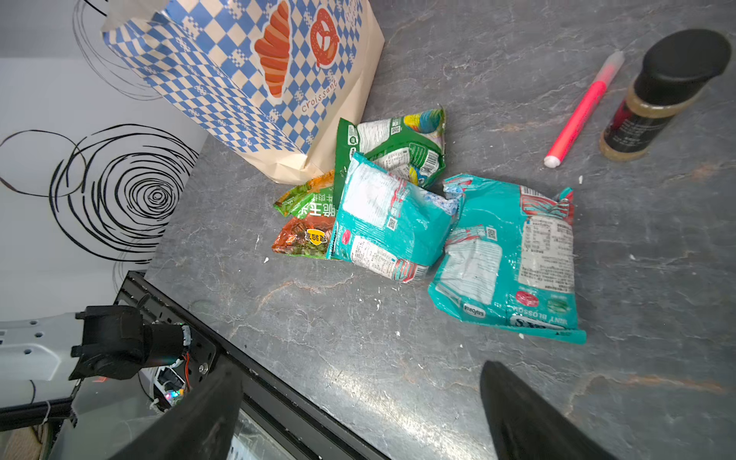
Prompt: Which side of the green packet at (400, 142) do I put my fingers on to slide it farther from the gripper, right or left, in the camera view? Return JSON.
Response: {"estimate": "left"}

Prompt: When the gripper slides sideways to push the teal packet at (504, 278), which side of the gripper leads, right or left, from the camera's view? Return JSON.
Response: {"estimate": "right"}

Prompt: To get the teal packet at (504, 278) more centred, should the arm rotate the camera a bit right? Return JSON.
Response: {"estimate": "yes"}

